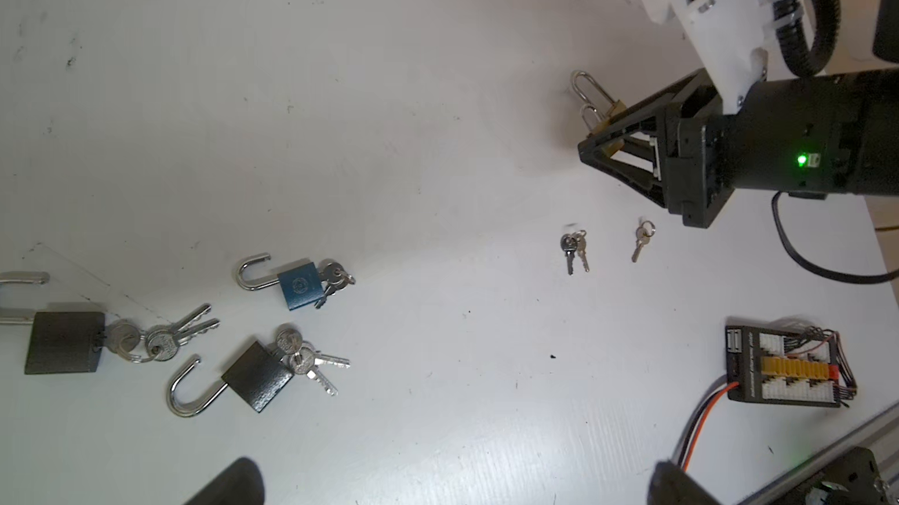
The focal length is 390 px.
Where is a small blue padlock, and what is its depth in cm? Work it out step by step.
Location: (301, 282)
Opposite edges: (290, 309), (296, 267)
Size in pixels = sqrt((296 - 290)^2 + (309 - 267)^2) = 42 px
Actual size ≈ 2.6 cm
Depth = focal length * actual size / size in pixels = 390 * 2.6 / 42 = 24.1 cm
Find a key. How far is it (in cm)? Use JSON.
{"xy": [568, 243], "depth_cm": 34.1}
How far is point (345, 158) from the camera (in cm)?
29.0
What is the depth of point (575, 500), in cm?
30.9
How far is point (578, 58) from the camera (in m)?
0.38
